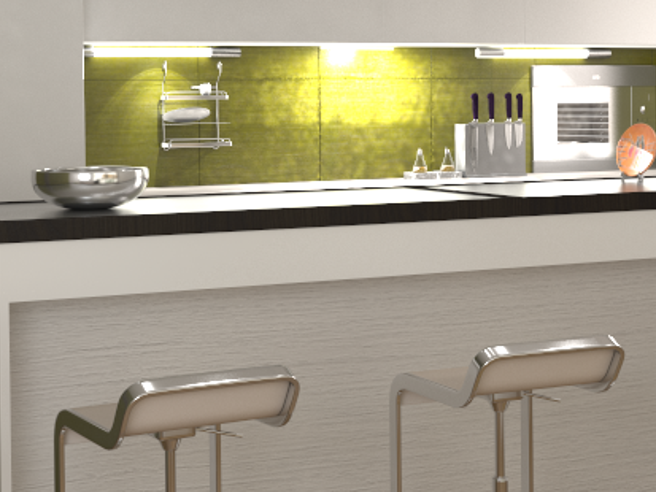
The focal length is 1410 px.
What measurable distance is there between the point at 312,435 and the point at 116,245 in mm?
875

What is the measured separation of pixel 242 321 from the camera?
12.6 ft

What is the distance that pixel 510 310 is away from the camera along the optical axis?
422cm

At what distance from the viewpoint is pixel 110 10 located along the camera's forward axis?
491 centimetres

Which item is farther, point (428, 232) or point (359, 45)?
point (359, 45)

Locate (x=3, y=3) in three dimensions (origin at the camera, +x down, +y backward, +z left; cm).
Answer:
(-81, -461, 108)

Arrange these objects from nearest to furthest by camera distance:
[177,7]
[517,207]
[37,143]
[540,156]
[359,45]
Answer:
[517,207]
[37,143]
[177,7]
[359,45]
[540,156]

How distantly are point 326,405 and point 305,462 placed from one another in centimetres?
17

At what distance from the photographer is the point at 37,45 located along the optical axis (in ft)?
15.3

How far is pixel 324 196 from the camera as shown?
4157 millimetres

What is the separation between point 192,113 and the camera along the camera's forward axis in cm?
528

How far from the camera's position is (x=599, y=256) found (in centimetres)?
410

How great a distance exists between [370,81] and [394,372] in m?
1.98

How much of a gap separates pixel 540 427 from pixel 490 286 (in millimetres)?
468

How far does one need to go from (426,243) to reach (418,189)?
60cm

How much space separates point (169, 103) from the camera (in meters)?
5.39

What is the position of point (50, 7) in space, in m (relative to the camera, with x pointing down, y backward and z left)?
(-0.81, -4.68, 0.94)

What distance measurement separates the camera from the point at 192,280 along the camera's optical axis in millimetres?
3551

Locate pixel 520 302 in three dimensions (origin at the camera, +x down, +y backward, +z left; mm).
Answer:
(164, -4236, -568)

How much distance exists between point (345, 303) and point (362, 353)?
153 mm

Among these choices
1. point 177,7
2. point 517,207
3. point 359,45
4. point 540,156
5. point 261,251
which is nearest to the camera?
point 261,251

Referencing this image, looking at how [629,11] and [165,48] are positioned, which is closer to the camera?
[165,48]

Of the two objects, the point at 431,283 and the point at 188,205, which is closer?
the point at 188,205
